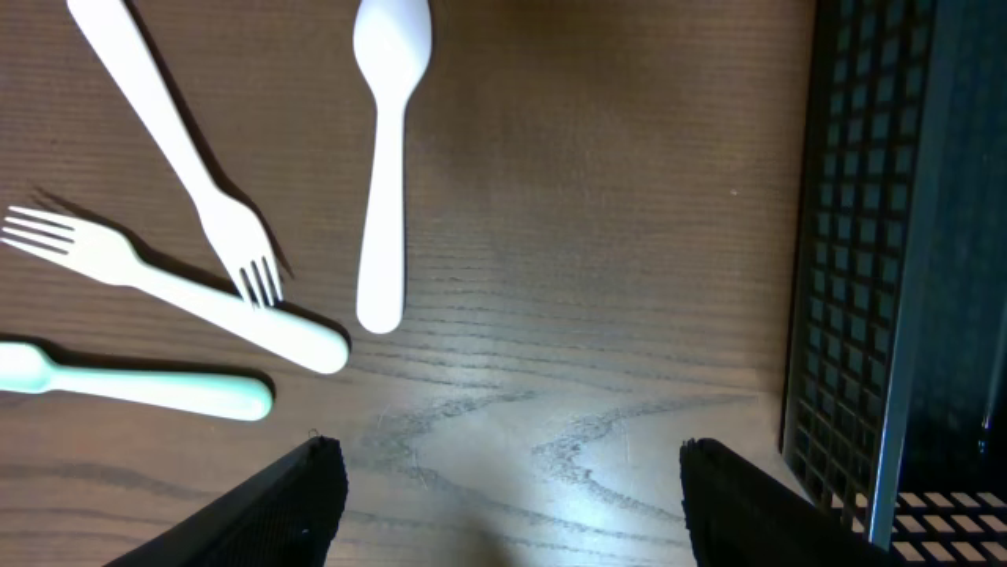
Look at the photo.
For a person facing the camera, which one is on their left, the pale handle seen at (383, 251) or the spoon seen at (211, 394)?
=> the pale handle
Suppose the robot spins its wrist half a turn around the camera's viewing axis. Would the white plastic utensil seen at (394, 44) then appear left or right of the white fork seen at (232, 226)?
=> left
The spoon seen at (211, 394) sits toward which compass direction, west or east, if this photo was taken with the camera level and looking north?
=> west
Taking max over x of the image's centre point and the white fork seen at (232, 226), which would be picked, the object or the centre?
=> the centre
